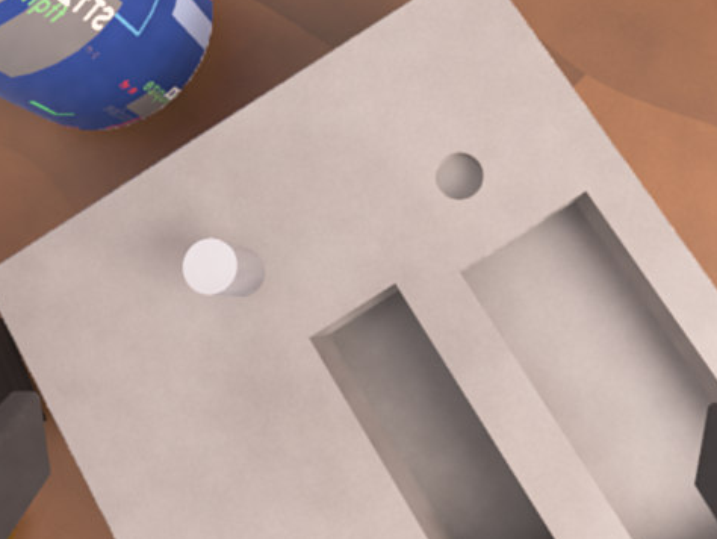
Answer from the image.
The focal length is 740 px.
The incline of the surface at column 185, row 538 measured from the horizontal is 0°.
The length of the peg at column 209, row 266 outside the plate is 2.2 centimetres.
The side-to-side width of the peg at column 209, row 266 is 1.1 centimetres.
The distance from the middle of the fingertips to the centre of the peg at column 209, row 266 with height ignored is 4.5 centimetres.
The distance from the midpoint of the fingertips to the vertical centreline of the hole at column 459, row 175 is 5.2 centimetres.
